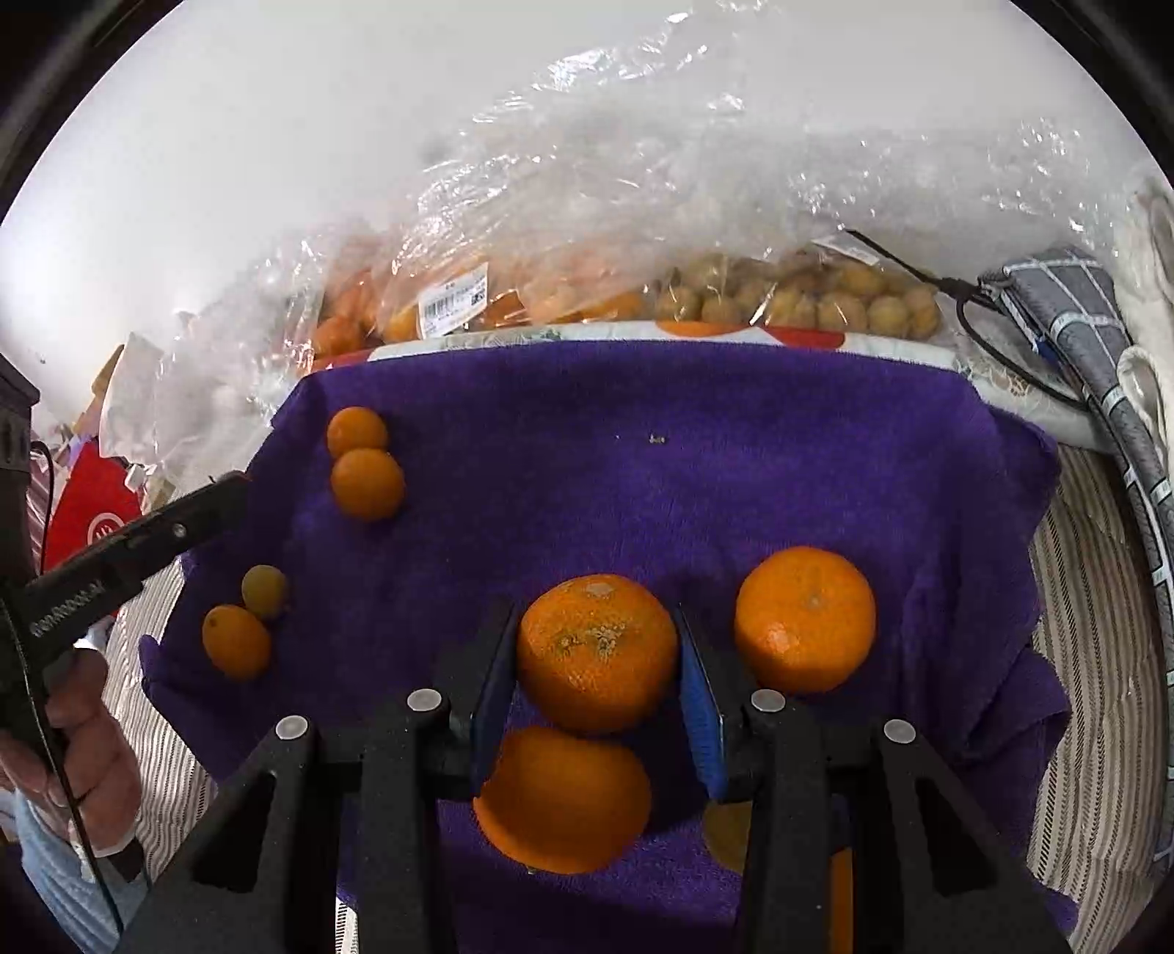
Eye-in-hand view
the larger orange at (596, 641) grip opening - 1.5 inches
